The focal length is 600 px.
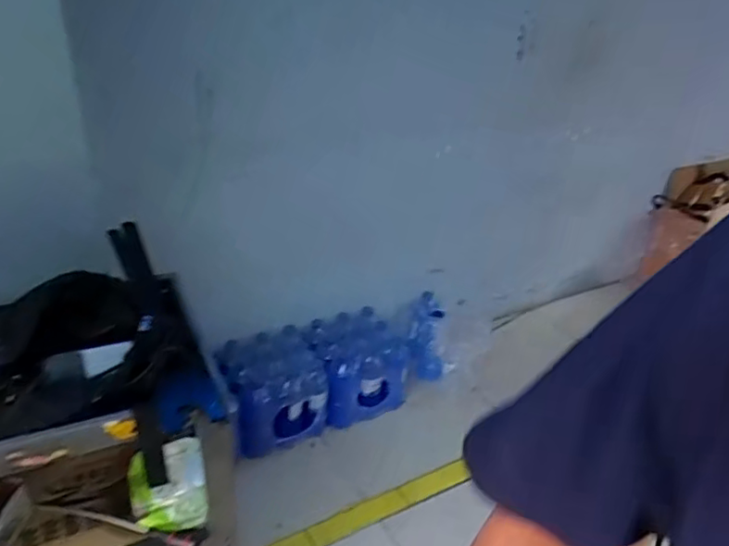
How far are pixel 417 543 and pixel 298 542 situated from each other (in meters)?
0.321

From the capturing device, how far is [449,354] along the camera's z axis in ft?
7.208

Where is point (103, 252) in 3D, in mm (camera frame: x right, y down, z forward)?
(-518, -40, 1232)

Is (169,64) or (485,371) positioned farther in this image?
(485,371)

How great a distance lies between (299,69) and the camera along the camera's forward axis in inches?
66.89

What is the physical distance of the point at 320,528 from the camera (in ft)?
5.397

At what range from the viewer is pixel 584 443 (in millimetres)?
277

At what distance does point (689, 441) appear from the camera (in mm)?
230

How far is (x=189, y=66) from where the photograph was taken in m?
1.509

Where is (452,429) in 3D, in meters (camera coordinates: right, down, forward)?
(0.316, 0.563, 2.113)

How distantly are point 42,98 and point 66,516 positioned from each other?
74.1 centimetres

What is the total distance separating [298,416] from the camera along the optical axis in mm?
1831

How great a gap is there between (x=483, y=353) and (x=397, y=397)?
1.362 feet

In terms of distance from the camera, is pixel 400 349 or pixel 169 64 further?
pixel 400 349

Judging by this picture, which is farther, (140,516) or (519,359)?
(519,359)

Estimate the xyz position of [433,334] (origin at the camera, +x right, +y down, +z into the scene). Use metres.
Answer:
(0.252, 0.226, 2.174)

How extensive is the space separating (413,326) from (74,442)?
1444 mm

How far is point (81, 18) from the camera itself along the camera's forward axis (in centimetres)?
143.0

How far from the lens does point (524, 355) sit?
2.366 m

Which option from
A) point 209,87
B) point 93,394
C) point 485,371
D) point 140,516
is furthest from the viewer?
point 485,371

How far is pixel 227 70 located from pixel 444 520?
1.339 metres

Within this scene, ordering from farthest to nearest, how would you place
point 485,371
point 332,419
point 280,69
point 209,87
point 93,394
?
point 485,371 > point 332,419 > point 280,69 > point 209,87 > point 93,394

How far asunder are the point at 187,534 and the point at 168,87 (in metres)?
1.093
